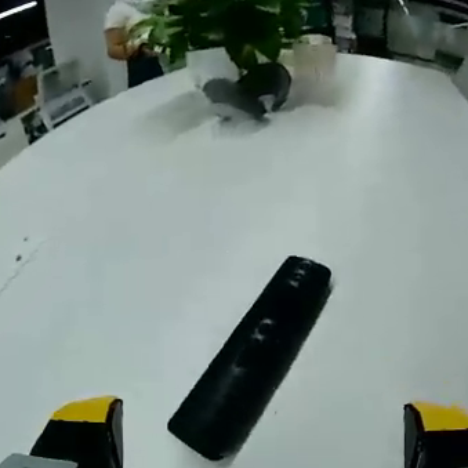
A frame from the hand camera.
[INFO] range to the black remote control @ (220, 410): 0.142 meters
[INFO] the black remote control @ (220, 410) width estimate: 0.041 meters
[INFO] the potted green plant @ (247, 21) z distance from camera: 0.382 meters
